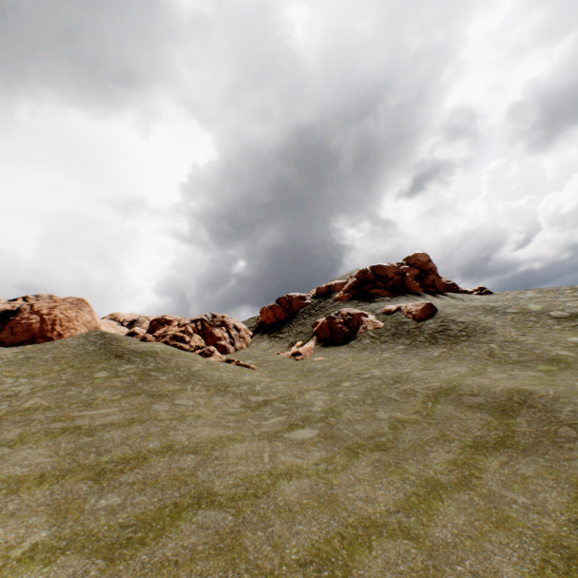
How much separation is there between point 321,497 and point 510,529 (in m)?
4.77

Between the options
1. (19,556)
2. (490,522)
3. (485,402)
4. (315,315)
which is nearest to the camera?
(19,556)

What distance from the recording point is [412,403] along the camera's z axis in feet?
50.5

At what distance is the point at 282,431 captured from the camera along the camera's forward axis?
13713 millimetres

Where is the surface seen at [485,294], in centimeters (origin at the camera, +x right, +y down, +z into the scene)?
(2886, 89, 4476)

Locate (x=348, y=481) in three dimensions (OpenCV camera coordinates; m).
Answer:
(1.94, 6.32, 9.95)

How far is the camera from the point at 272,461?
1090cm

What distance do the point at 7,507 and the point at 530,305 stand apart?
37.4 m

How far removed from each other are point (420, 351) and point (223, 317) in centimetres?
2408

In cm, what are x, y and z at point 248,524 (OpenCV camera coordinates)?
(-104, 608, 783)

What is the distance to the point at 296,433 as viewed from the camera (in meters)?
13.5

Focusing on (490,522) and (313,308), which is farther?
(313,308)

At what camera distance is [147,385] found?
58.8 ft

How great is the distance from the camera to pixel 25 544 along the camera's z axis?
272 inches

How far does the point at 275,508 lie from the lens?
27.7 ft

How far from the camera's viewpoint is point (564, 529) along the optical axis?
7.46 metres

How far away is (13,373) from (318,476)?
20.5m

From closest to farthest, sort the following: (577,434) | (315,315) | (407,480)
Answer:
1. (407,480)
2. (577,434)
3. (315,315)

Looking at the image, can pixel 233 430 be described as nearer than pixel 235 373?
Yes

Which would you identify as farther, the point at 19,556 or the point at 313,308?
the point at 313,308

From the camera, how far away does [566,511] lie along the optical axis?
791cm

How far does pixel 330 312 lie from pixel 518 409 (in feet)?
83.0

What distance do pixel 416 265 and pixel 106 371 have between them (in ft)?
146
